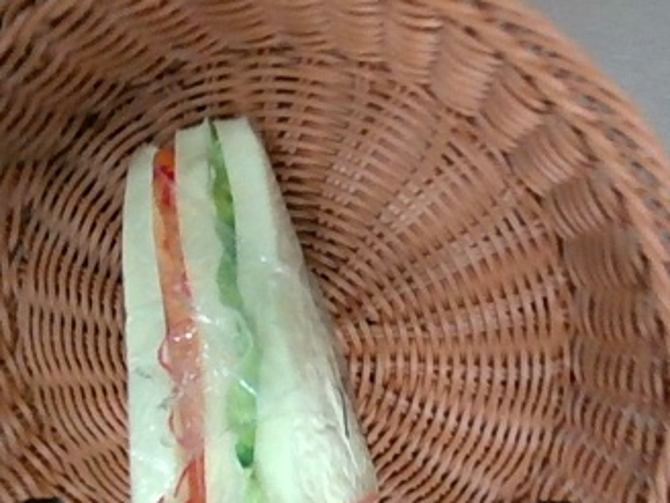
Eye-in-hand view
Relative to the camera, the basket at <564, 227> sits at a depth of 271 mm.
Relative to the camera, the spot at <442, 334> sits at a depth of 296 mm.
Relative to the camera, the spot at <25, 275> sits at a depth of 316 mm.
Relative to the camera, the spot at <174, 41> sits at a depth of 278 mm.
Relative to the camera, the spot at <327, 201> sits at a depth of 298 mm.
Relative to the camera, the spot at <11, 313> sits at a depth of 318 mm.
